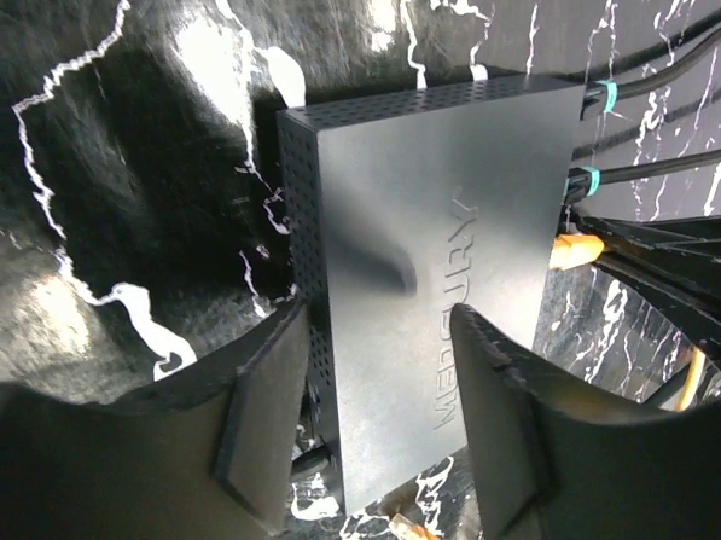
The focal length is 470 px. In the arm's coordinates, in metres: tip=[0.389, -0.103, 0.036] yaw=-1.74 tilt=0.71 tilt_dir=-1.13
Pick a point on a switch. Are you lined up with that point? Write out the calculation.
Switch: at (435, 274)
Spot straight below the gripper: (382, 315)
Offset right in the picture ≈ 0.019 m
Offset up in the picture ≈ 0.010 m
Picture right, in the arm's axes = (cos(yaw), sin(yaw)) = (cos(-1.74), sin(-1.74)) = (-0.168, -0.986)
Picture up, in the arm's axes = (-sin(yaw), cos(yaw)) = (0.986, -0.168)
Move = offset right × picture right + offset up × picture up = 0.019 × (-0.168, -0.986) + 0.010 × (0.986, -0.168) = (0.007, -0.020) m
Target = tip + move = (0.389, -0.103) + (0.007, -0.020) = (0.396, -0.123) m
Length of the move = √(0.007² + (-0.020)²) = 0.021 m
Lined up (within 0.02 m)? 0.021 ≥ 0.02, so no
